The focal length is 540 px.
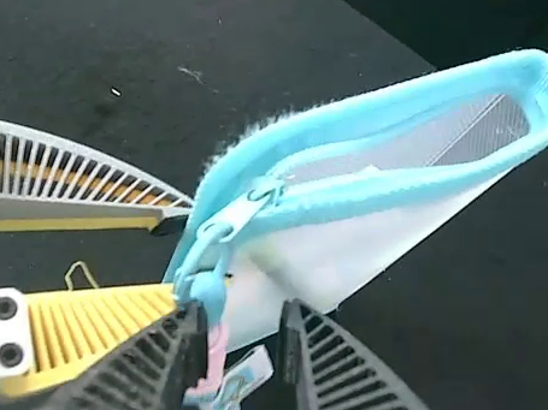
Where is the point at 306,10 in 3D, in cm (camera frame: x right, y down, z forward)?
(2.9, -17.4, 49.6)

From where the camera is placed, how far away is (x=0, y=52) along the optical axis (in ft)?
1.373

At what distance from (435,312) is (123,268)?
0.648ft

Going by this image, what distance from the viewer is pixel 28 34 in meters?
0.434

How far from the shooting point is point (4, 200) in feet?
0.494

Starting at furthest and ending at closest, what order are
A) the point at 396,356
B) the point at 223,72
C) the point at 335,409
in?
the point at 223,72 > the point at 396,356 > the point at 335,409

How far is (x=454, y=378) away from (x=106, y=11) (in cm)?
38.8

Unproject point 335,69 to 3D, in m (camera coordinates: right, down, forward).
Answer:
(0.051, -0.113, 0.459)

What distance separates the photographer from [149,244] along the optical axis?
0.341 meters

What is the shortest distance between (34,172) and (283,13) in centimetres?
37.4

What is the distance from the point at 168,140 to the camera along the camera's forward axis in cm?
39.4

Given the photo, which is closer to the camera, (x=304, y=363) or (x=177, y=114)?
(x=304, y=363)

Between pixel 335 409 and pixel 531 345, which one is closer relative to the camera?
pixel 335 409

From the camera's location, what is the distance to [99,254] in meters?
0.332

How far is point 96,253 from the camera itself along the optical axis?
1.090 feet

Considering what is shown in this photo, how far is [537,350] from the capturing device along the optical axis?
0.340m

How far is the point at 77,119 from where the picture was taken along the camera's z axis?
1.288ft

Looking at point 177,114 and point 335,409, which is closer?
point 335,409

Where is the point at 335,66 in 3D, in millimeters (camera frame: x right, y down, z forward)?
(51, -116, 461)

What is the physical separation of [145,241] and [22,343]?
22.2cm

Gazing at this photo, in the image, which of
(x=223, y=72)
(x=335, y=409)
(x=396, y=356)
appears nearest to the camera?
(x=335, y=409)

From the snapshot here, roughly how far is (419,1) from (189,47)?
348 mm

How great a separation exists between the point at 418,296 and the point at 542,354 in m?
0.083
